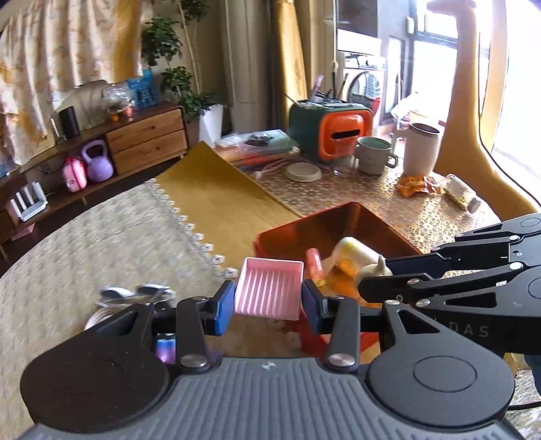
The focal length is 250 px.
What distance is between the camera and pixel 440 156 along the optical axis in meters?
0.88

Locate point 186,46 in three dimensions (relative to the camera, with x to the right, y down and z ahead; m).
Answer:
(-0.551, -1.207, 1.330)

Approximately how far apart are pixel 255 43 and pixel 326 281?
1657 millimetres

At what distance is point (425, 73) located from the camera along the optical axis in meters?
2.06

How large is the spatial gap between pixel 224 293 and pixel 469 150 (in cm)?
111.1

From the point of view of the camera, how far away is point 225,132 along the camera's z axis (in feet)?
6.04

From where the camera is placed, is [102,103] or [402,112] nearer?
[102,103]

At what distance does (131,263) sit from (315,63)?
1.66m

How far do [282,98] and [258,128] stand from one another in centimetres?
32.1

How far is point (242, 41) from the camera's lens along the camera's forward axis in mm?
1350

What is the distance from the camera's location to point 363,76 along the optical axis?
1762mm

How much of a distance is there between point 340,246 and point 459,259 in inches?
7.63

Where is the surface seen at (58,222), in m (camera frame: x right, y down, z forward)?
(-1.412, -0.021, 1.277)

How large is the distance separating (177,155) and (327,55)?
1.23 metres

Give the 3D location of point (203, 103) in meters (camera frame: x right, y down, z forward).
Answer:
(-0.430, -0.813, 1.507)

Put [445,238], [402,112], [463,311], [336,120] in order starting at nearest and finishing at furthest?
[463,311], [445,238], [336,120], [402,112]

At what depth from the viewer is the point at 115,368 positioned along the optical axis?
0.162 feet

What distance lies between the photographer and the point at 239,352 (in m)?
0.27

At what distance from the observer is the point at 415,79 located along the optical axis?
7.234 ft

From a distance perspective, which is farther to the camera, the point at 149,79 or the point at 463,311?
the point at 149,79

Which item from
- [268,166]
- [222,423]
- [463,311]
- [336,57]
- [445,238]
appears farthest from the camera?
[336,57]

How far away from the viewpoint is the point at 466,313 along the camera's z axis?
0.07 metres

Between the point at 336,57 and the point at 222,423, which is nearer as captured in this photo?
the point at 222,423
